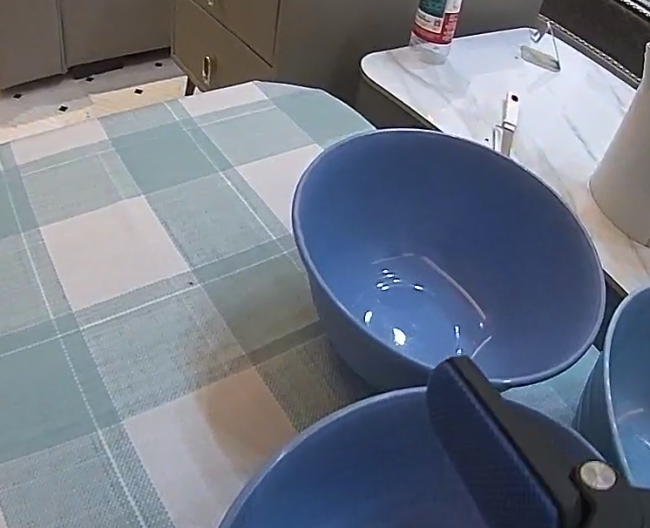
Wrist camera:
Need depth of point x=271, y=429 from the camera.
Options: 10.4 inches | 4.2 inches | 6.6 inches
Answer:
10.4 inches
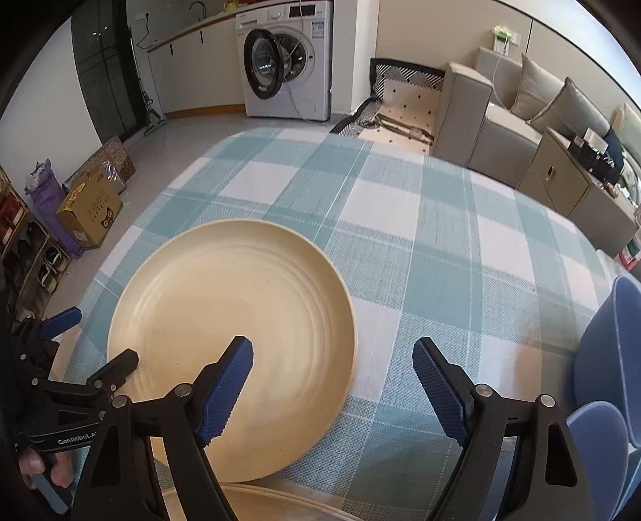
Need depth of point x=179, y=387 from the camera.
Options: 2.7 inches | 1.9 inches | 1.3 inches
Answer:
2.7 inches
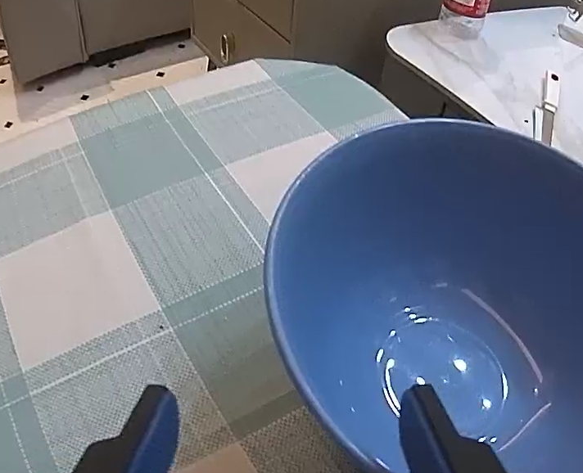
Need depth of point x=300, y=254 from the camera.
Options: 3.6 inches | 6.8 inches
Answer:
6.8 inches
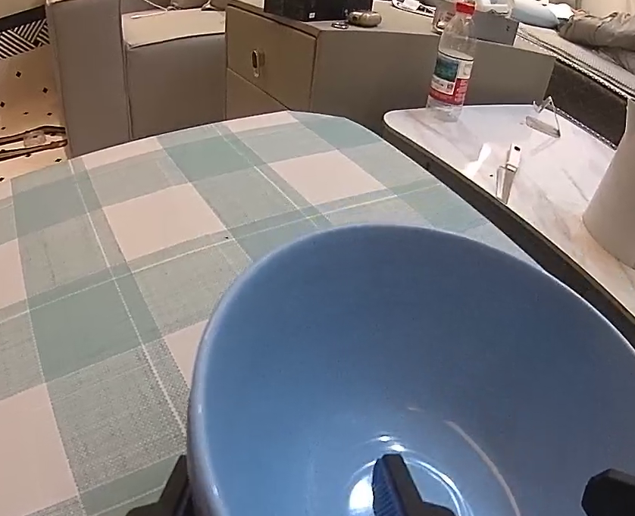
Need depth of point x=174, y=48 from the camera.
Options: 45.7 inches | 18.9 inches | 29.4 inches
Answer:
45.7 inches
